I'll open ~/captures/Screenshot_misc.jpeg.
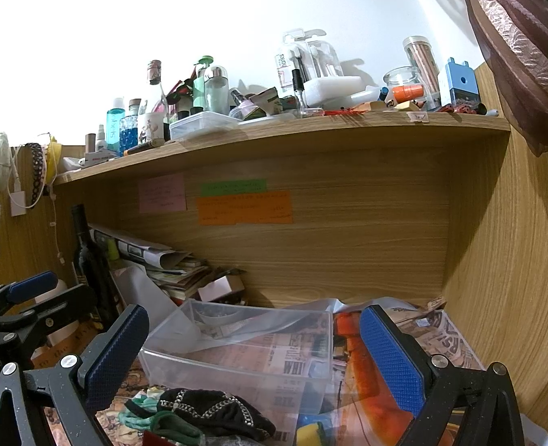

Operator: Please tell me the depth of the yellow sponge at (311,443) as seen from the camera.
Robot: Approximately 6.7 inches.
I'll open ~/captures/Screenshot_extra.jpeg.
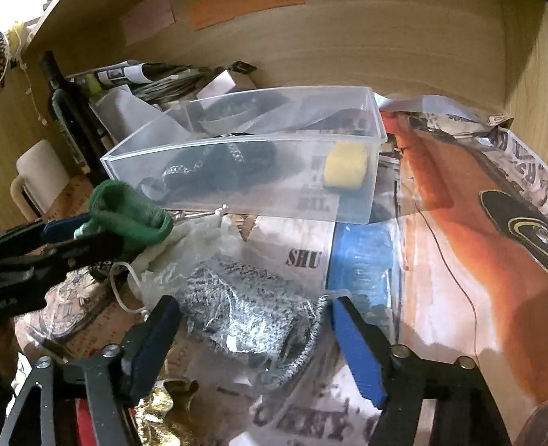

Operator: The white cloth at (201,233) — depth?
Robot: Approximately 6.5 inches.
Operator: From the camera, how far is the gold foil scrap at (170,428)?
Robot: Approximately 2.8 inches.
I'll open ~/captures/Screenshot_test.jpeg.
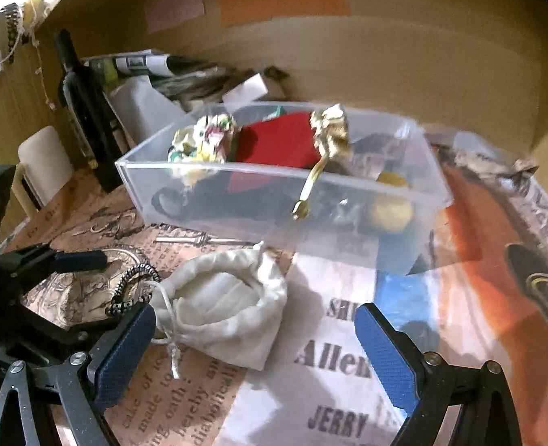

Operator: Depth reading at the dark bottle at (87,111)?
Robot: Approximately 10.1 inches.
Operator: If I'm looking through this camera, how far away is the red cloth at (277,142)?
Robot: Approximately 7.0 inches.
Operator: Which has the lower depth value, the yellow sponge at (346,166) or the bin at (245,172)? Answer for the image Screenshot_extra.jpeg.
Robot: The yellow sponge.
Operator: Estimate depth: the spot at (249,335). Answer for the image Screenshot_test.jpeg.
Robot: Approximately 4.8 inches.
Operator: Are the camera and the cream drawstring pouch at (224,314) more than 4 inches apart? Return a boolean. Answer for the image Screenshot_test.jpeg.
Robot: True
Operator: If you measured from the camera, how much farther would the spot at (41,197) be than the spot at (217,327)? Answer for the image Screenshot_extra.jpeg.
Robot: Approximately 7.5 inches.
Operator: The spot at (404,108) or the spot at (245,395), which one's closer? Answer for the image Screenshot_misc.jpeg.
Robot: The spot at (404,108).
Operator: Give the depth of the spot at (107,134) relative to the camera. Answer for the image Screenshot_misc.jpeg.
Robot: Approximately 16.4 inches.
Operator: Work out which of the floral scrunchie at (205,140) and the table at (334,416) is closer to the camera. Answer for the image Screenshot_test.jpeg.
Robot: The table.
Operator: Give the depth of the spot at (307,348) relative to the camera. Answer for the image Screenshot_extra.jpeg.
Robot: Approximately 3.8 inches.
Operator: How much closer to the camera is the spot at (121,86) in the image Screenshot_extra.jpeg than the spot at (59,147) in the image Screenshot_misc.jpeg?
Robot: 2.2 inches.
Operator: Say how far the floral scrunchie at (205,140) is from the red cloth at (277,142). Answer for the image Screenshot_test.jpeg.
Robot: Approximately 2.3 inches.
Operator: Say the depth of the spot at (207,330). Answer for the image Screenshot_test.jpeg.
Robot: Approximately 4.5 inches.
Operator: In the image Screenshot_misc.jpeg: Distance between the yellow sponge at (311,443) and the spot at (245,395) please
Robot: Approximately 4.3 inches.
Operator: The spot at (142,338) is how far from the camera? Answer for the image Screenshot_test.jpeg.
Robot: Approximately 3.4 inches.
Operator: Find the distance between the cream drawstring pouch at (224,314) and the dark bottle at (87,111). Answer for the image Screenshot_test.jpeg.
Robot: Approximately 13.5 inches.
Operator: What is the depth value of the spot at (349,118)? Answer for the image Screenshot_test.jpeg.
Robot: Approximately 10.0 inches.
